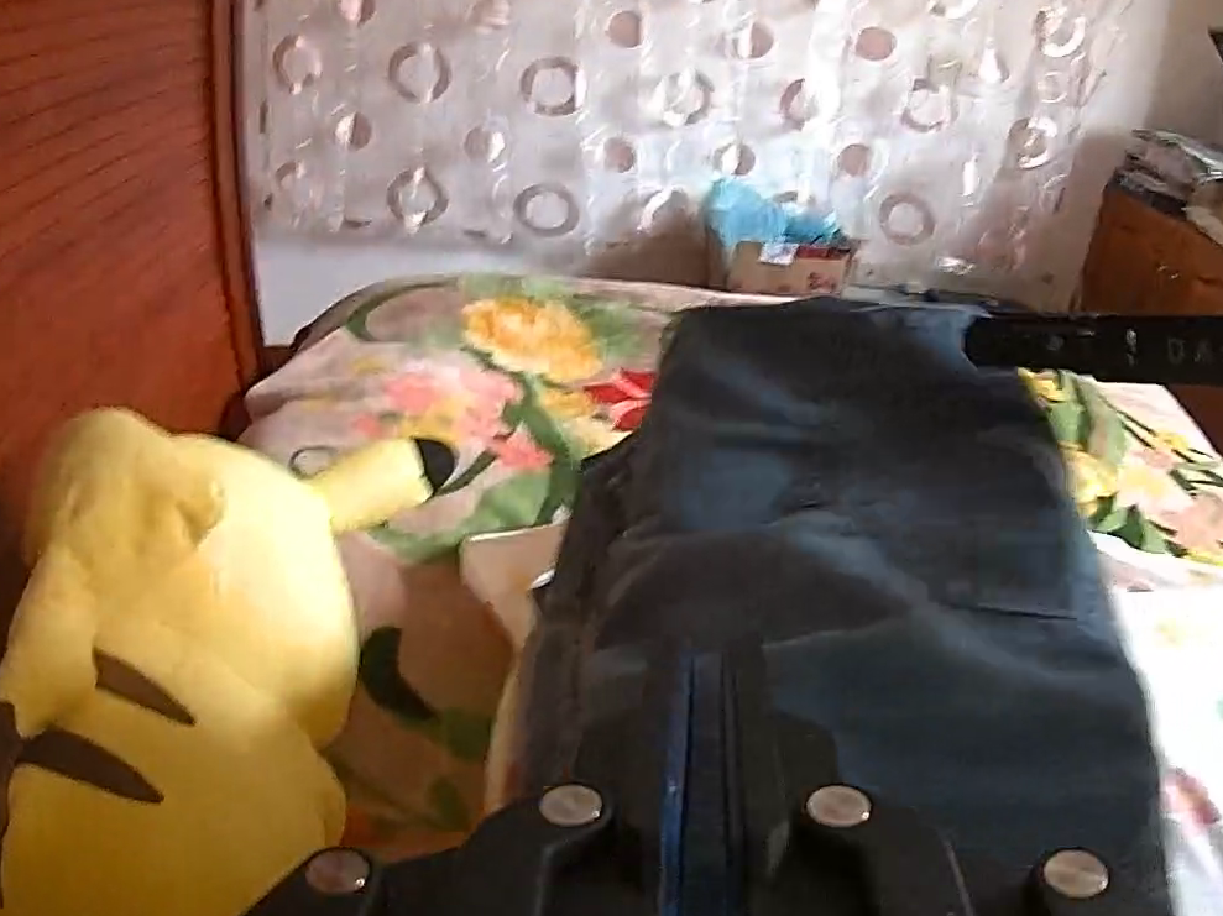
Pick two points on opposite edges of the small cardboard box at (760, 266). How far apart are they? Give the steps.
Actual size ≈ 33.9 cm
Edge pixels: (710, 263), (849, 273)
Size in the image = sqrt((849 - 710)^2 + (273 - 263)^2) = 139 px
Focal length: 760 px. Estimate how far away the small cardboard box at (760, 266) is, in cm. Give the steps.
Distance from the camera = focal length * actual size / size in the image = 760 * 33.9 / 139 = 185.4 cm
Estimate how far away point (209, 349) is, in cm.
80.1
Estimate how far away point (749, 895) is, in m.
0.07
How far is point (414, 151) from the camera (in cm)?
167.8
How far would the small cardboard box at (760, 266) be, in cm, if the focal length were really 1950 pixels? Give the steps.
Distance from the camera = focal length * actual size / size in the image = 1950 * 33.9 / 139 = 475.6 cm
